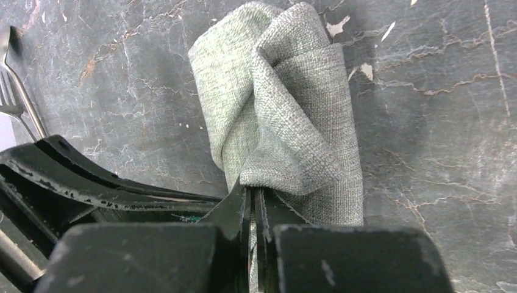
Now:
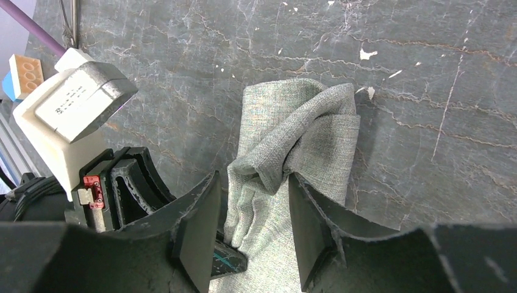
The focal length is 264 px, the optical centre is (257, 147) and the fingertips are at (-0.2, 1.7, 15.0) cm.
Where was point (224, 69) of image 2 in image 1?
[189, 125]
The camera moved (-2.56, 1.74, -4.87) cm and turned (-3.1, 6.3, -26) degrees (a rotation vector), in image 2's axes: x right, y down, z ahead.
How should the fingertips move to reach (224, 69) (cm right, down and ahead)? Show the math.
Match in image 1: (189, 125)
Lens distortion: small
With the camera's turn undone = (189, 125) rotated by (3.1, -6.3, 26) degrees = (178, 75)
Shift in x = 178 - 224 = -46 px
Pixels from centre = 178 - 257 = -79 px
Depth = (focal length · move right - pixels from centre · move ahead) / shift = (264 · (-2.56) - (-79) · (-4.87)) / (-46) = (-675.84 - 384.73) / (-46) = -1060.57 / (-46) = 23.1 cm
Right of the camera = (x - centre x) · depth / focal length = (224 - 257) · 23.1 / 264 = -2.9 cm
Down from the camera = (y - centre y) · depth / focal length = (69 - 147) · 23.1 / 264 = -6.8 cm
From the fingertips = (right, down, depth) - fingertips = (-2.9, -6.8, 23.1) - (-0.2, 1.7, 15.0) = (-2.7, -8.5, 8.1) cm
Between the fingers? no
